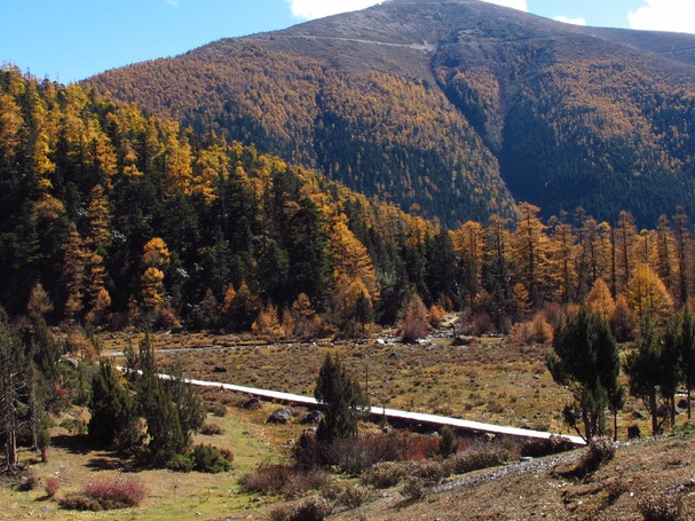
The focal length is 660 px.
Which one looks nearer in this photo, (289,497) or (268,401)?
(289,497)

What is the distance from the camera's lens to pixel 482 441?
1163 inches

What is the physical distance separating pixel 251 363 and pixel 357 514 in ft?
159

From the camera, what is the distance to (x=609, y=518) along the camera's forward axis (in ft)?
36.6

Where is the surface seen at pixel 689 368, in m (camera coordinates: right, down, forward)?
(13.10, 4.12, 25.48)

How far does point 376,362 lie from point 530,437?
34.7 m

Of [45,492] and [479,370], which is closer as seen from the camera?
[45,492]

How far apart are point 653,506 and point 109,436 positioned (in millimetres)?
27570

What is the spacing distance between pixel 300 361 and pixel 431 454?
37.7 meters

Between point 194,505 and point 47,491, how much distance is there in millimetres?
5718

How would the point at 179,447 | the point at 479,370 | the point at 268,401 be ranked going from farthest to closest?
the point at 479,370 → the point at 268,401 → the point at 179,447

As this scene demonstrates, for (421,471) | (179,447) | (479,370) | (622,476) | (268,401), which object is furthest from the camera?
(479,370)

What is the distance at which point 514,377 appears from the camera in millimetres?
50938

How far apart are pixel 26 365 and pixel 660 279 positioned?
67.6 metres

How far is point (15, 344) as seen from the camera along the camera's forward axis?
2784cm

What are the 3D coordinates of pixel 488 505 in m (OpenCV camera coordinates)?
(3.03, 5.26, 14.41)

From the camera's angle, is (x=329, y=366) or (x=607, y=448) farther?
(x=329, y=366)

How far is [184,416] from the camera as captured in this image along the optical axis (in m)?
33.1

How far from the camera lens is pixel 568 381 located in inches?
1099

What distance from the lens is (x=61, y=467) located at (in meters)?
27.8

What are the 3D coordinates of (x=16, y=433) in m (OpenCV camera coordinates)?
(-14.07, 7.35, 28.41)

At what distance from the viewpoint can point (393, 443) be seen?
29.5m

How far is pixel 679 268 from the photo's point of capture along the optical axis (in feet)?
258
